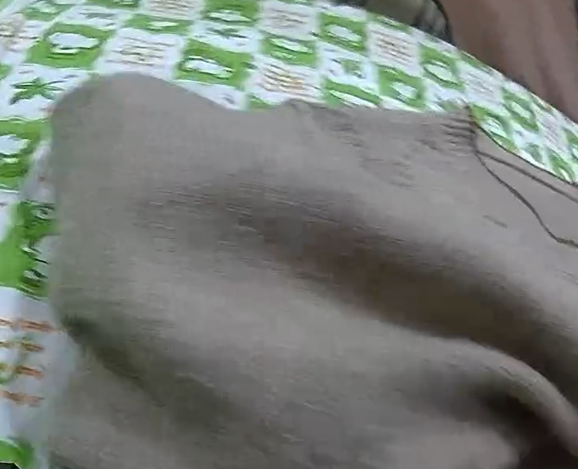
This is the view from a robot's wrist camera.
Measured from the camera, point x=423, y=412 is 0.105 m away.
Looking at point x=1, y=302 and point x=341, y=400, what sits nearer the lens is point x=341, y=400.
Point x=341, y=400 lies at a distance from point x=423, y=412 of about 0.022 m.
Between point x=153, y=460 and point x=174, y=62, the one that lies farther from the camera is point x=174, y=62.
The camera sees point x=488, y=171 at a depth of 0.280 m.
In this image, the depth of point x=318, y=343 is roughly 0.107 m.
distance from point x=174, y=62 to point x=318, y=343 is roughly 0.215 m
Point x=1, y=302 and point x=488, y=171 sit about 0.264 m from each other.
